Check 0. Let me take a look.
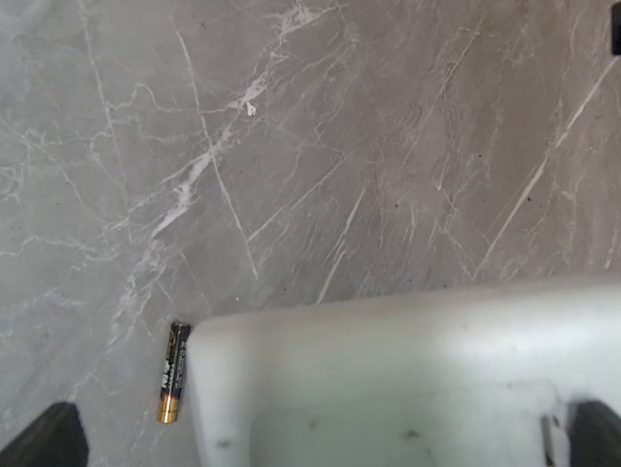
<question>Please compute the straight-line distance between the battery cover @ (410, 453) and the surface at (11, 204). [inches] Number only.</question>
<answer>8.5</answer>
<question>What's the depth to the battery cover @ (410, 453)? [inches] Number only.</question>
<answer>4.1</answer>
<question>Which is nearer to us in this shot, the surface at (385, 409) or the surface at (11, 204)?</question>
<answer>surface at (385, 409)</answer>
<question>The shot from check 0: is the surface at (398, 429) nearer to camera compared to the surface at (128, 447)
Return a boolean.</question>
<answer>True</answer>
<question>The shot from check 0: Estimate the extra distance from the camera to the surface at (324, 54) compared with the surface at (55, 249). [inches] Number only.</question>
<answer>2.7</answer>
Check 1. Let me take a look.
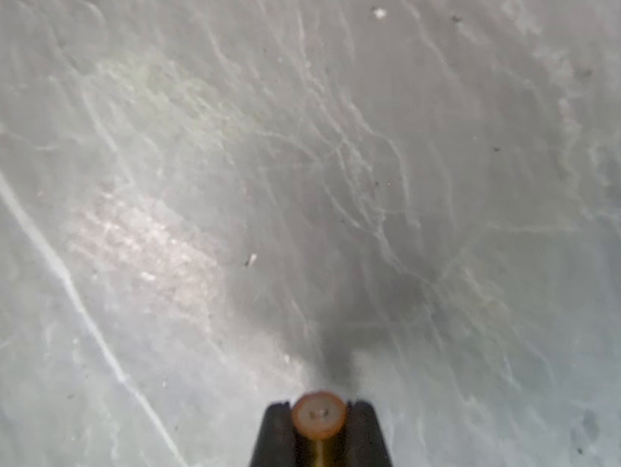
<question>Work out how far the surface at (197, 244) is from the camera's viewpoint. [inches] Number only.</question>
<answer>4.3</answer>
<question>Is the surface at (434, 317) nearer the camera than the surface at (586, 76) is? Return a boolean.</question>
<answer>False</answer>
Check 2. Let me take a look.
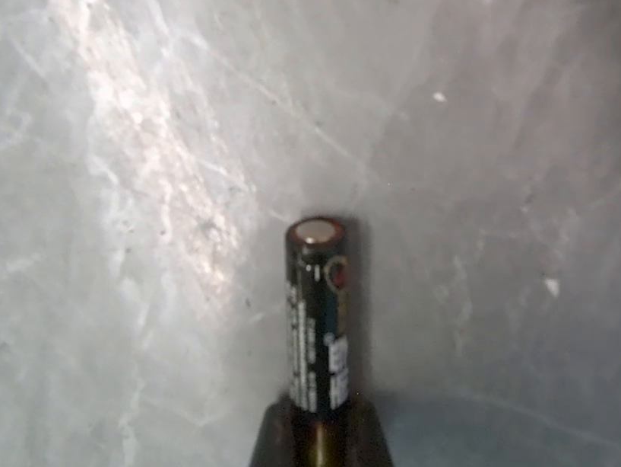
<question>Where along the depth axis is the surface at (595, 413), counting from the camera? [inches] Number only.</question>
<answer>3.8</answer>
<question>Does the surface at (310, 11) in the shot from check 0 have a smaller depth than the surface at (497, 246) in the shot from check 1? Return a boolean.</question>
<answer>False</answer>
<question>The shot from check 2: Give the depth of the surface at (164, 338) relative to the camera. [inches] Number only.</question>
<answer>4.0</answer>
